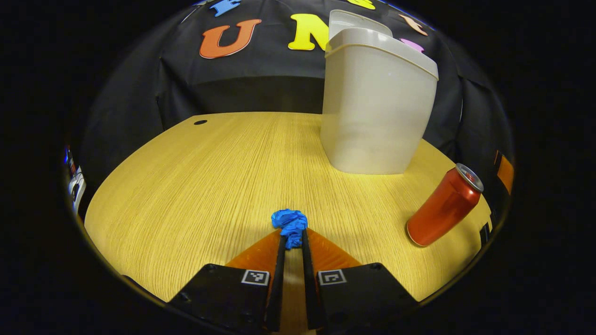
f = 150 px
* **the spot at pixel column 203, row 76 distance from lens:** 43.1 centimeters
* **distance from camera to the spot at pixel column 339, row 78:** 18.5 centimeters
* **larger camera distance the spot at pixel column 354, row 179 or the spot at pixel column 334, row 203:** the spot at pixel column 354, row 179
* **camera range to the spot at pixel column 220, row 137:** 33.9 centimeters
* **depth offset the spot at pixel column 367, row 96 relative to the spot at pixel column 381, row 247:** 3.8 centimeters
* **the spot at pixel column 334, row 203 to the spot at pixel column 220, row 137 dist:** 32.1 centimeters
